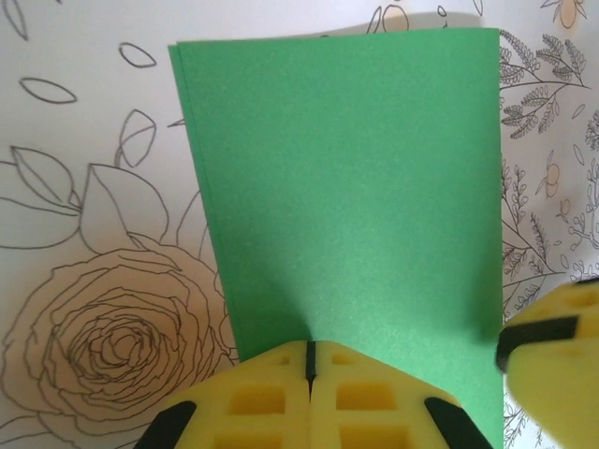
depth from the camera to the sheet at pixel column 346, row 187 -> 92 millimetres
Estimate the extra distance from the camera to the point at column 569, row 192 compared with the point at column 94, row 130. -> 94 millimetres
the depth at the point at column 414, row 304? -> 110 millimetres
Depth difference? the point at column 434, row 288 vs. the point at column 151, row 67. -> 47 millimetres
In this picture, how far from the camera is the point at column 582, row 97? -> 151 millimetres
